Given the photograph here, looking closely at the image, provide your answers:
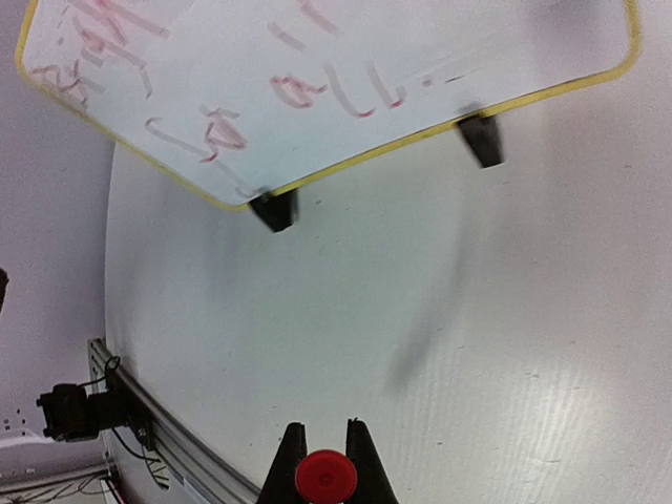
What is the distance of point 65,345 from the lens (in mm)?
580

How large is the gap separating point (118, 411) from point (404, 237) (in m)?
0.53

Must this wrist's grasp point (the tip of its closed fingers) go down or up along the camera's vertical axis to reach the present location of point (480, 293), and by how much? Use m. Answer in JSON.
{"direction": "up", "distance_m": 0.028}

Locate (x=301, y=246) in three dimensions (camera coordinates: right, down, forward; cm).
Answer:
(-1.9, -0.5, 27.1)

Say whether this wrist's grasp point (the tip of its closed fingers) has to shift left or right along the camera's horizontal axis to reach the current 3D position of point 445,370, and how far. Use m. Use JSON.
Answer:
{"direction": "right", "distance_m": 0.067}

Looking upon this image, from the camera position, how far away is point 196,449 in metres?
0.37

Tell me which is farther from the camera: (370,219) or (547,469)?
(370,219)

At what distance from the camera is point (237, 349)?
32.5cm

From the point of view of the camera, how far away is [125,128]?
20.5 cm

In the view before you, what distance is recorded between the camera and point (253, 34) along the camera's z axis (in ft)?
0.46

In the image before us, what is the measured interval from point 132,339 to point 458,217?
524 mm

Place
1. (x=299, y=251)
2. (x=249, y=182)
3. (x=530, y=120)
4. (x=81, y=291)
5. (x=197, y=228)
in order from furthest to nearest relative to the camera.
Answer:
(x=81, y=291) > (x=197, y=228) > (x=299, y=251) > (x=249, y=182) > (x=530, y=120)

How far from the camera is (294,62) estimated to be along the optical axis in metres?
0.15

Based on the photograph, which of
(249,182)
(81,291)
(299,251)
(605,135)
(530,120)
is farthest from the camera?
(81,291)

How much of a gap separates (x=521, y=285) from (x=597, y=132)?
9.1 centimetres

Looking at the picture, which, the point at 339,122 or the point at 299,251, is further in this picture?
the point at 299,251

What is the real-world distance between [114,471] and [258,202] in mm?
786

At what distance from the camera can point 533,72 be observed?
5.26 inches

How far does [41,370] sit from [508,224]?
799 mm

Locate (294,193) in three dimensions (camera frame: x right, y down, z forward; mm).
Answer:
(-26, -45, 275)

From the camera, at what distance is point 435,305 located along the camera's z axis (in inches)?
8.04

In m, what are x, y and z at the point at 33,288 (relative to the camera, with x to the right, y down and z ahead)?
(-0.553, 0.068, 0.522)

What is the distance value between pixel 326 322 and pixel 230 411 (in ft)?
0.55

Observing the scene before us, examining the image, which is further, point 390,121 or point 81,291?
point 81,291

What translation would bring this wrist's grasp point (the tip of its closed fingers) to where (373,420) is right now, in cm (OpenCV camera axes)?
(2.9, 6.5, 13.6)

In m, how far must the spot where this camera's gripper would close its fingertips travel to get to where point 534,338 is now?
0.13

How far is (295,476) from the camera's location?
0.07m
